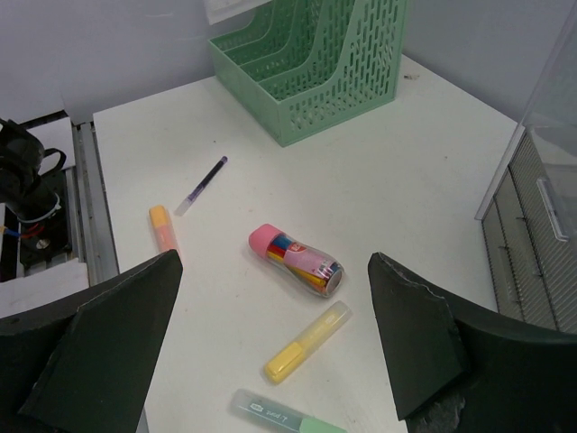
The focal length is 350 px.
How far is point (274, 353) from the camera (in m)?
0.39
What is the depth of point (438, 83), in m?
0.72
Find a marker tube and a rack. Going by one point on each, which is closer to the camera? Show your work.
Marker tube: at (297, 260), depth ≈ 42.5 cm
Rack: at (311, 63), depth ≈ 63.0 cm
Compare the depths: 42.5 < 63.0
Closer: marker tube
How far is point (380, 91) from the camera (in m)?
0.66
